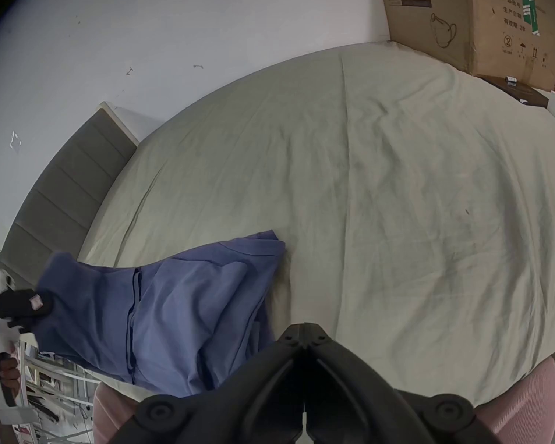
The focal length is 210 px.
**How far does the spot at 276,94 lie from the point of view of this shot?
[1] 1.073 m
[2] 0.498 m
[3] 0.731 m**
2

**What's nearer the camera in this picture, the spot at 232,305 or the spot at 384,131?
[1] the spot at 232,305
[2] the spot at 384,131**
1

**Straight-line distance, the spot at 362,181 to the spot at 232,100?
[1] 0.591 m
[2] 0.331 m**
1

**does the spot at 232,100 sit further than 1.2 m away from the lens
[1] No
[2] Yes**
1

